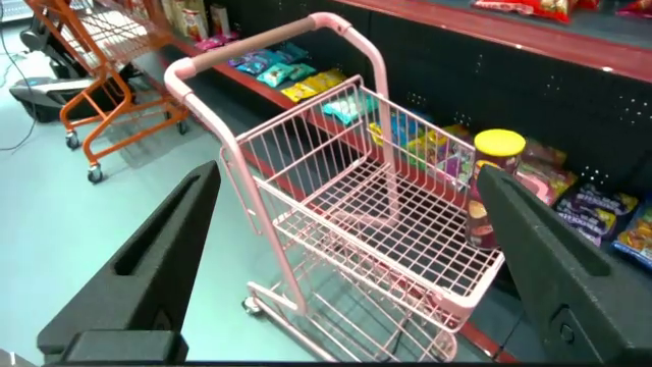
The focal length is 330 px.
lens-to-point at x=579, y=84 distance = 77.3 cm
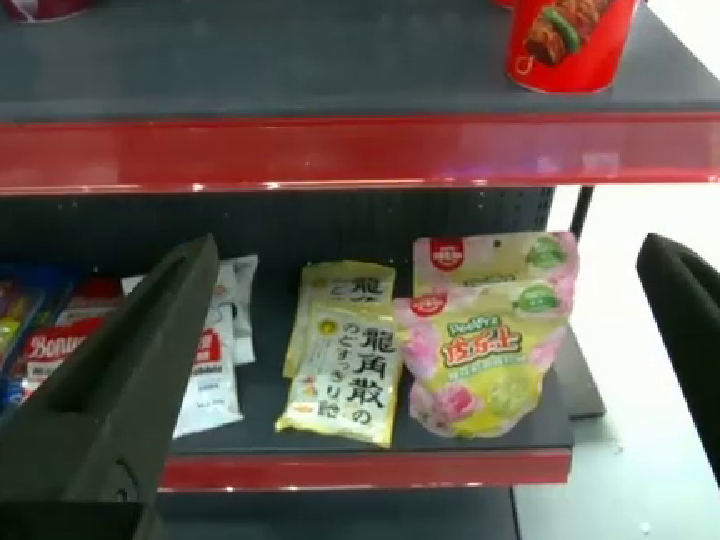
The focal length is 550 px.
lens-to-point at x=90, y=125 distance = 29.0 cm
